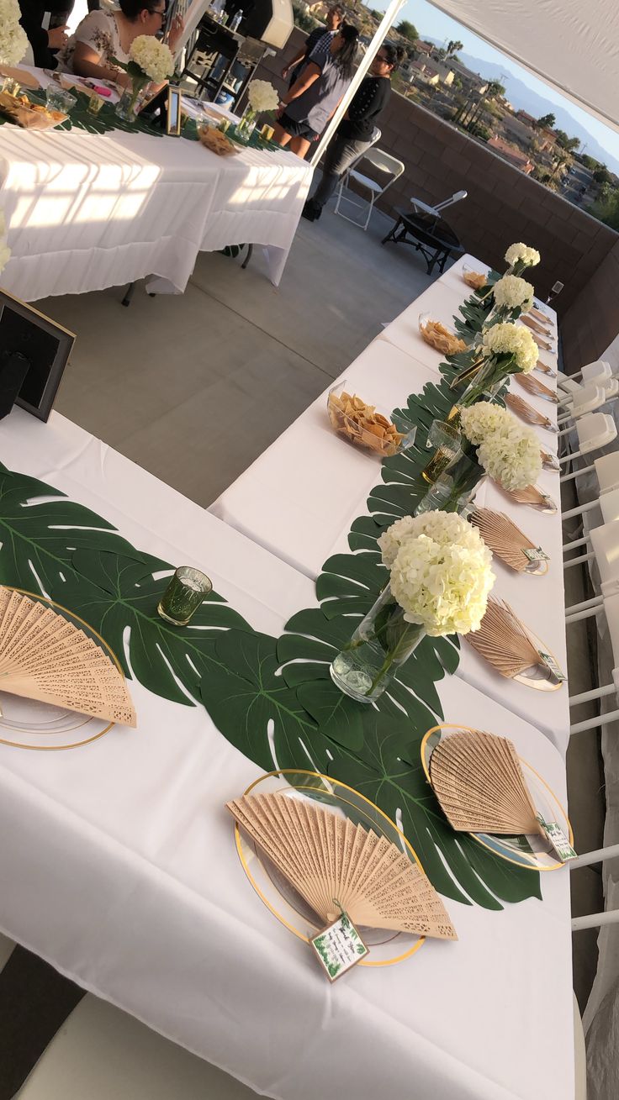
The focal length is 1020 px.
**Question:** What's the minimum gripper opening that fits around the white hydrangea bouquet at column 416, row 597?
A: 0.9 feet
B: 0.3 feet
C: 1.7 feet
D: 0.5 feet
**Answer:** D

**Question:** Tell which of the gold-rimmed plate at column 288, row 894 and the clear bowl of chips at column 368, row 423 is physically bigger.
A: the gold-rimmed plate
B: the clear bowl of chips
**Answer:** A

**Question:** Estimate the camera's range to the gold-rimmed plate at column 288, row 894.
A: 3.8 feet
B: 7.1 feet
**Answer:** A

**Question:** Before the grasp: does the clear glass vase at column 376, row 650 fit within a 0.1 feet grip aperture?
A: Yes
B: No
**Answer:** B

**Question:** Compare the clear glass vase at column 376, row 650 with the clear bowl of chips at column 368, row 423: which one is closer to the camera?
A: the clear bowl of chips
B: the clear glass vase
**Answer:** B

